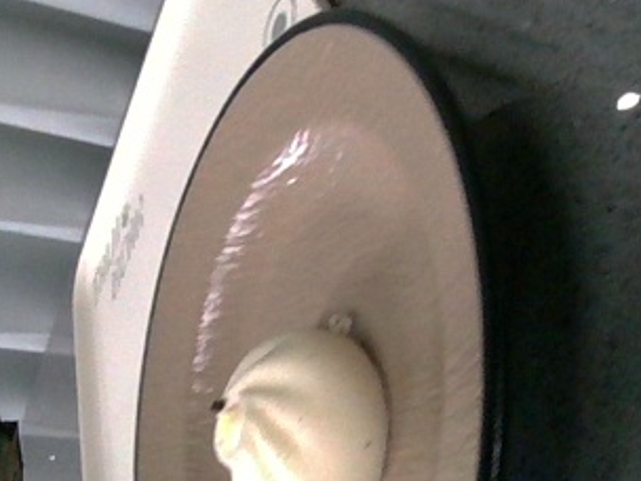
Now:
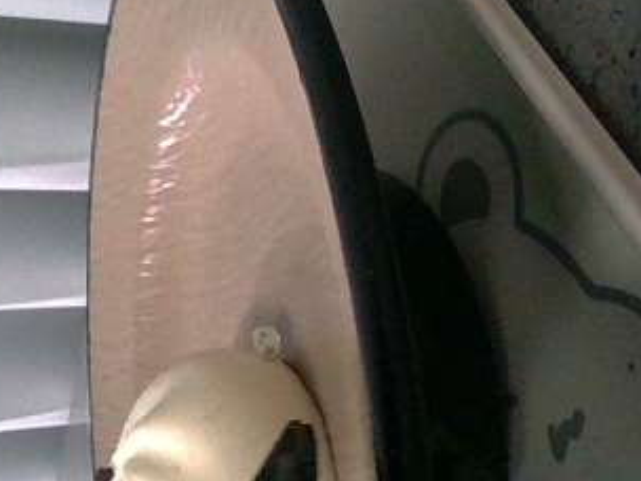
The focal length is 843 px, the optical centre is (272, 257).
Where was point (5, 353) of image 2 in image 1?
[0, 279]
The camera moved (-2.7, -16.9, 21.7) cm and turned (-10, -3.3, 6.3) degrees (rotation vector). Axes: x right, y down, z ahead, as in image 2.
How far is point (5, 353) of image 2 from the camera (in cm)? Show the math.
In image 1: (0, 279)
Lens distortion: small
With the camera's turn undone = (0, 279) rotated by (10, 3.3, -6.3) degrees = (47, 159)
Shift in y = 159 - 353 = -194 px
Pixels from centre = 159 - 257 = -98 px
Depth = (focal length * move down - pixels from centre * move ahead) / shift = (843 * (-16.9) - (-98) * 21.7) / (-194) = (-14246.7 - (-2126.6)) / (-194) = -12120.1 / (-194) = 62.5 cm
